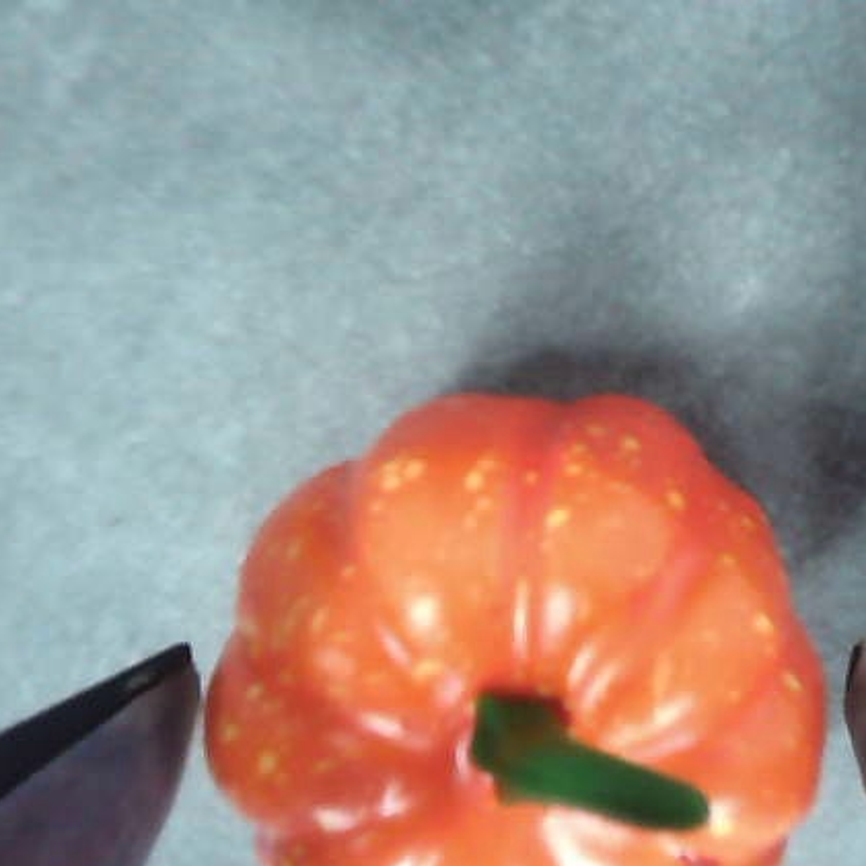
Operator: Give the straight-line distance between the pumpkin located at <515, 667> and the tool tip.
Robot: 39 mm
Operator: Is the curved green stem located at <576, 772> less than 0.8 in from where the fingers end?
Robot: no
